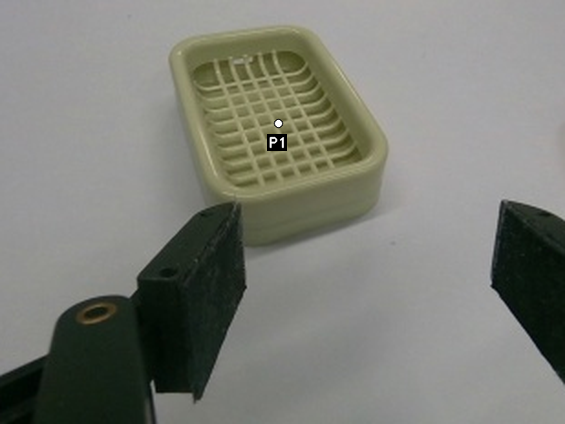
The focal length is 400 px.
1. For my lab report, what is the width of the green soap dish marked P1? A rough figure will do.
about 3 inches
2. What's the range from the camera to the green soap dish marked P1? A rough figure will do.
about 8 inches
